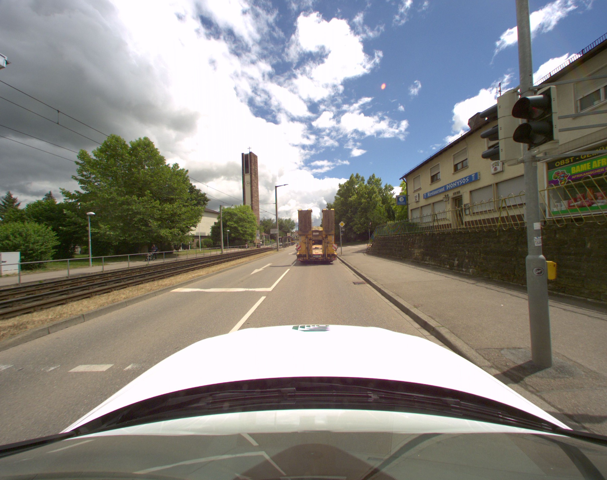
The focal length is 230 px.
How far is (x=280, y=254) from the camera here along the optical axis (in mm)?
25556

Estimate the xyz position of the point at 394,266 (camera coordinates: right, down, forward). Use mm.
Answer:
(4170, 1293, 10876)

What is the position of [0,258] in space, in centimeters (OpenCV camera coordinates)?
(-1723, 108, 1272)

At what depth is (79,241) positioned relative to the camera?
74.7 ft

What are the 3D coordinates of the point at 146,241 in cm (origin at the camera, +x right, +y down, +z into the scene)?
(-1630, 30, 2296)

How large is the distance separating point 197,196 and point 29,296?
25.6 meters

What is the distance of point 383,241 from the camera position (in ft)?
56.3

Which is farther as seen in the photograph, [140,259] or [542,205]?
[140,259]

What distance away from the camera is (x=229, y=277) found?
31.9 feet

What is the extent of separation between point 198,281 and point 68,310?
3863mm

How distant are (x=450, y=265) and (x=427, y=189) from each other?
13638 mm

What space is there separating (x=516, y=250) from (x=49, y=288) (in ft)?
53.1

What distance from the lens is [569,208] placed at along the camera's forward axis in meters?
9.26

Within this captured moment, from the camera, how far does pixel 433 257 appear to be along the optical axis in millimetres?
10068

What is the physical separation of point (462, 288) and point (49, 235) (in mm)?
22843

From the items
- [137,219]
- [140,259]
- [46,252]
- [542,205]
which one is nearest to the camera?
[542,205]

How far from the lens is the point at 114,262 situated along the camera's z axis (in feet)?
68.9

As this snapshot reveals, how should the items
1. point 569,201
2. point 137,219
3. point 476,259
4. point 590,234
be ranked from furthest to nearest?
point 137,219
point 569,201
point 476,259
point 590,234

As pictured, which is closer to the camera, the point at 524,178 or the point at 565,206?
the point at 524,178

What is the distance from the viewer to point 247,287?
25.1ft

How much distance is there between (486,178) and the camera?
45.2ft

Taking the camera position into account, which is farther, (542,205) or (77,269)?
(77,269)

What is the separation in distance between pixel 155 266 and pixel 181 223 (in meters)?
9.10
